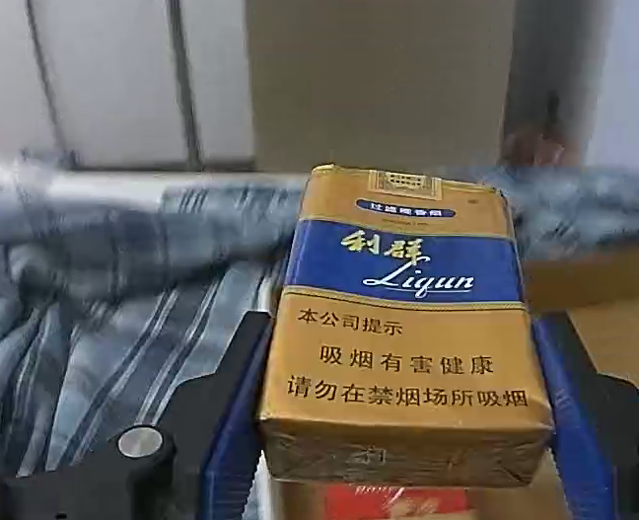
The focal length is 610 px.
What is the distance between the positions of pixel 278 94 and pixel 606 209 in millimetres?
872

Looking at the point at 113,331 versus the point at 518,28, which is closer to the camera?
the point at 113,331

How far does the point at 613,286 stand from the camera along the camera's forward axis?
0.327 metres

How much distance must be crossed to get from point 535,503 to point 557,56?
144.9 centimetres

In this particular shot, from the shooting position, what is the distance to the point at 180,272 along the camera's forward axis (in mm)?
365

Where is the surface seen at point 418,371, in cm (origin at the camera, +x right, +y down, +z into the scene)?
(1.8, 2.1, 10.8)

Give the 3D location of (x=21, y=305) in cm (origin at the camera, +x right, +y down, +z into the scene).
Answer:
(-16.8, 3.0, 31.2)

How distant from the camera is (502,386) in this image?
105 millimetres

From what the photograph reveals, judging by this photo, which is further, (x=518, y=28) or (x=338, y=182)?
(x=518, y=28)

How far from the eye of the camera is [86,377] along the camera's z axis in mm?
299

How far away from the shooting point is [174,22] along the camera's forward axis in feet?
4.101

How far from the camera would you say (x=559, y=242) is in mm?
383

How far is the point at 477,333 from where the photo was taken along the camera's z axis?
0.116 meters

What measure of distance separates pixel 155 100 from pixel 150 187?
4.415ft

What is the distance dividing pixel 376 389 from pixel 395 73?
1109 mm

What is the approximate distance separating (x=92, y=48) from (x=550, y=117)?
1307mm

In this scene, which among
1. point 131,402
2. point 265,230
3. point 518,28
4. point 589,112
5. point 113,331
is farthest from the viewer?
point 518,28

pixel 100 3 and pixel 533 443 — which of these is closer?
pixel 533 443

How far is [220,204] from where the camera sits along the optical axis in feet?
1.354

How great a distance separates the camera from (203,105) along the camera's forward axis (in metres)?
1.454

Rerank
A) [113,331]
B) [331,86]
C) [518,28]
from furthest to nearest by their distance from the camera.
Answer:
1. [518,28]
2. [331,86]
3. [113,331]

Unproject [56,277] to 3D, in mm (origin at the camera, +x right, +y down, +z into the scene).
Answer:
(-155, 15, 333)

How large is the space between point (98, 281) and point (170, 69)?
1418 millimetres
